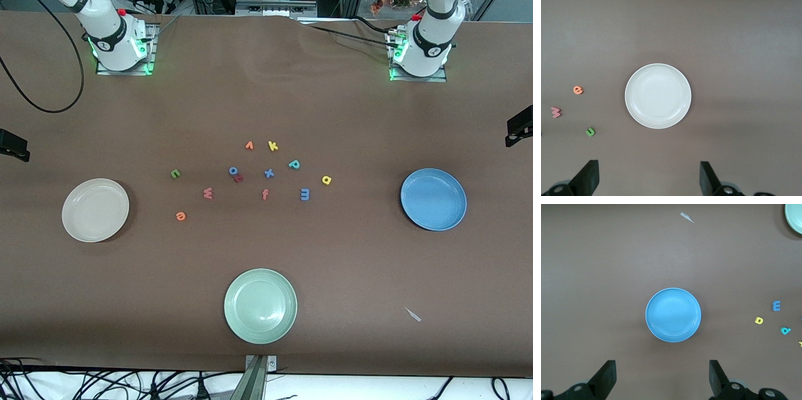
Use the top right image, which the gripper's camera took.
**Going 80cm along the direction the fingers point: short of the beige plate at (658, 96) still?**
Nope

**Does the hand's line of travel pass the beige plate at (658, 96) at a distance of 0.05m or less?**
Yep

